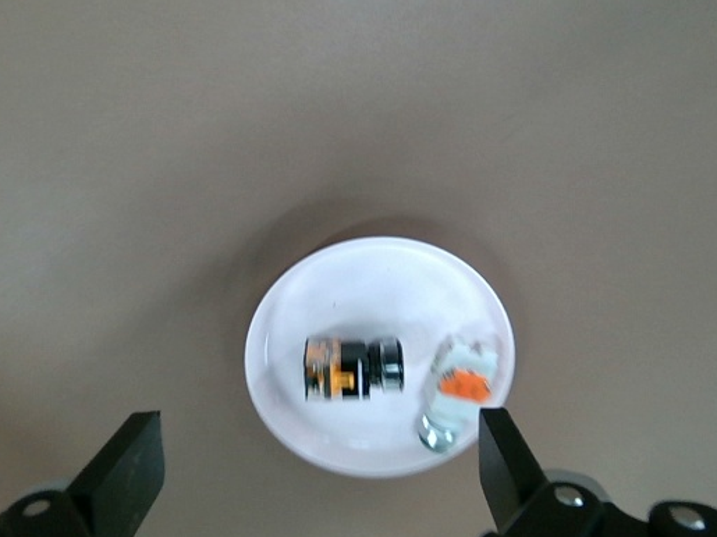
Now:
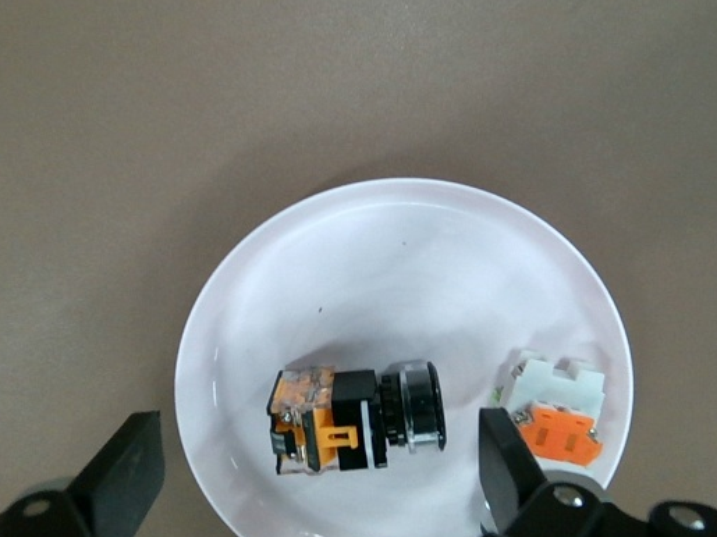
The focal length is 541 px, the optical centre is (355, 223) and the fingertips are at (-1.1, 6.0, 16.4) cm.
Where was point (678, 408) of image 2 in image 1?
[541, 374]
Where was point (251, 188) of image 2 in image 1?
[294, 231]
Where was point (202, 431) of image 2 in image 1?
[258, 373]
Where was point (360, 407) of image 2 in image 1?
[357, 365]
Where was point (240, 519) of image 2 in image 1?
[278, 427]
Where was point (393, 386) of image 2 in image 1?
[376, 353]
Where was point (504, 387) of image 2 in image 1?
[440, 357]
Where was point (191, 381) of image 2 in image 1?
[253, 344]
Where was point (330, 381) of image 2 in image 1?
[339, 348]
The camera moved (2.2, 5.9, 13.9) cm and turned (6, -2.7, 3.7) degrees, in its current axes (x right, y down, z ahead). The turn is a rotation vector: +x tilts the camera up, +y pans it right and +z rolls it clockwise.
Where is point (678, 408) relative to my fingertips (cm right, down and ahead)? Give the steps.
Same point in image 1: (541, 374)
Lens distortion: small
Without the rotation = (541, 374) rotated by (-6, 2.7, -3.7) degrees = (589, 426)
Parallax in x = 589 − 678 = -89 px
Pixels from centre = 589 − 355 = 234 px
Depth = (focal length × move right − pixels from centre × move ahead) ÷ parallax = (541 × 2.2 − 234 × 13.9) ÷ (-89) = (1190.2 − 3252.6) ÷ (-89) = -2062.4 ÷ (-89) = 23.2 cm
Right of the camera ≈ 14.1 cm
Down from the camera ≈ 8.0 cm
From the fingertips = (right, down, depth) − fingertips = (14.1, 8.0, 23.2) − (-1.1, 6.0, 16.4) = (15.2, 2.0, 6.8) cm
Between the fingers? no
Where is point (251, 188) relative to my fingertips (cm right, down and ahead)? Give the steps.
Same point in image 1: (294, 231)
Lens distortion: small
Without the rotation = (294, 231) rotated by (-6, 2.7, -3.7) degrees = (322, 291)
Parallax in y = 291 − 188 = 103 px
Pixels from centre = 291 − 223 = 68 px
Depth = (focal length × move down − pixels from centre × move ahead) ÷ parallax = (541 × 5.9 − 68 × 13.9) ÷ 103 = (3191.9 − 945.2) ÷ 103 = 2246.7 ÷ 103 = 21.8 cm
Right of the camera = (x − centre x) × depth ÷ focal length = (251 − 355) × 21.8 ÷ 541 = -4.2 cm
Down from the camera = (y − centre y) × depth ÷ focal length = (188 − 223) × 21.8 ÷ 541 = -1.4 cm
From the fingertips = (right, down, depth) − fingertips = (-4.2, -1.4, 21.8) − (-1.1, 6.0, 16.4) = (-3.1, -7.4, 5.4) cm
Between the fingers? no
